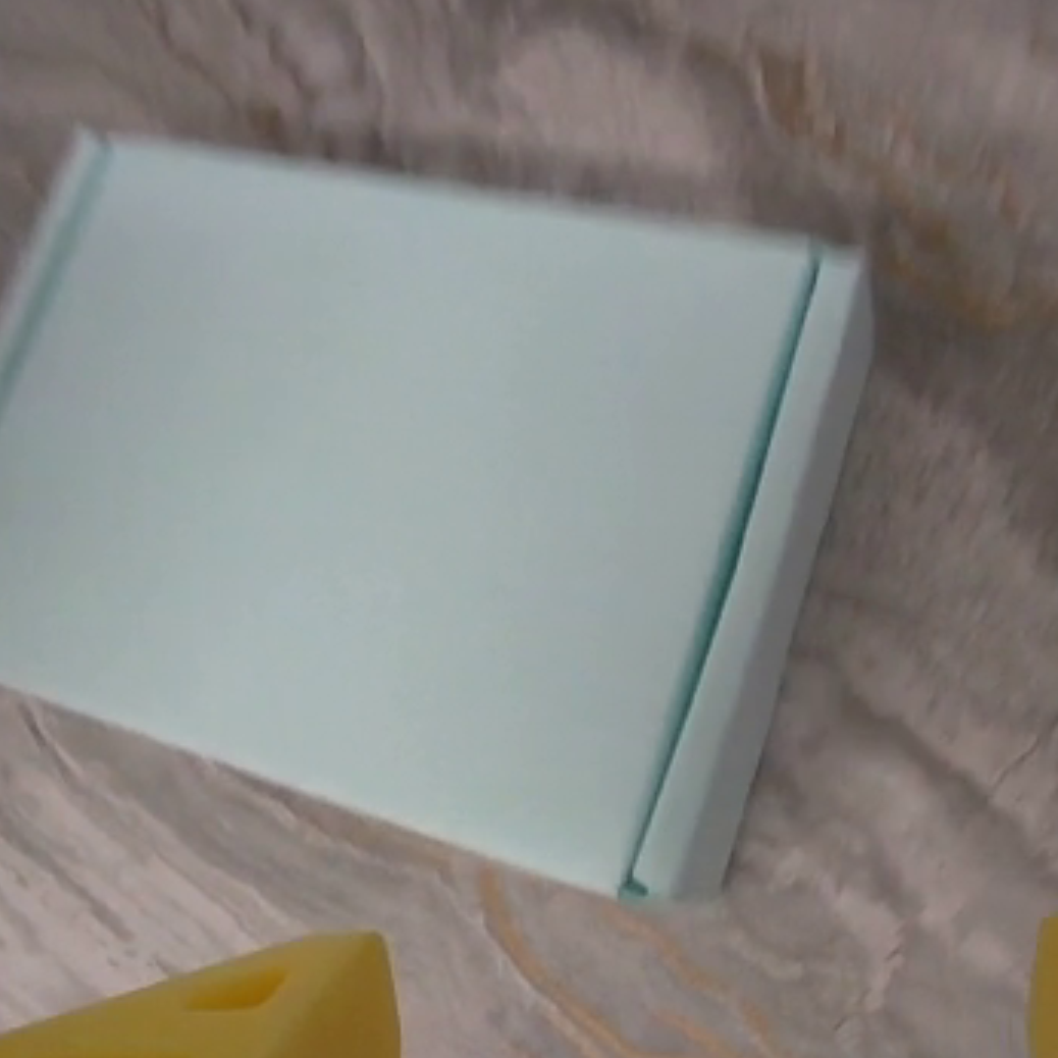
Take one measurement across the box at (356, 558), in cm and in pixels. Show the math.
True span ~ 10.1 cm
Endpoints: (289, 783), (466, 191)
Span in the image = sqrt((466 - 289)**2 + (783 - 191)**2) = 618 px
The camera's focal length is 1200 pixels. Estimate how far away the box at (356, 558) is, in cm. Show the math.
Distance = focal length * true span / span in the image = 1200 * 10.1 / 618 = 19.6 cm
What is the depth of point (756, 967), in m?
0.201
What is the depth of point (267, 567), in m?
0.193
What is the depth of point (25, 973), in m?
0.234
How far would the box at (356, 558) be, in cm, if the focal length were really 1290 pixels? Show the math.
Distance = focal length * true span / span in the image = 1290 * 10.1 / 618 = 21.1 cm
